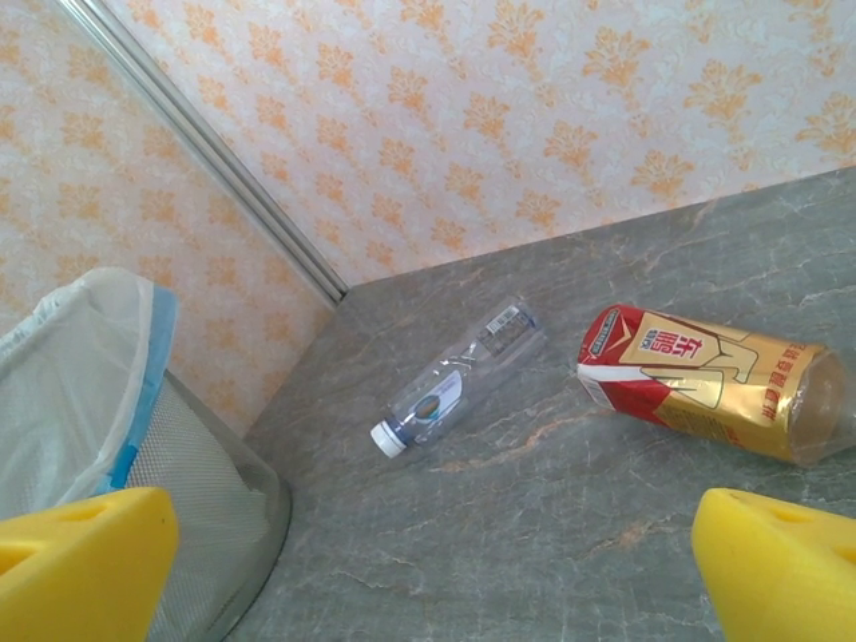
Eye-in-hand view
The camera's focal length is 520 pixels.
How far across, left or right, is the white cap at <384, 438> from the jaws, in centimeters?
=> Left: 4.3 centimeters.
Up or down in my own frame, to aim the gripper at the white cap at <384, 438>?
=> Down.
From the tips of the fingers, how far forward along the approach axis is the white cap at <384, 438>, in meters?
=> Roughly 0.297 meters.
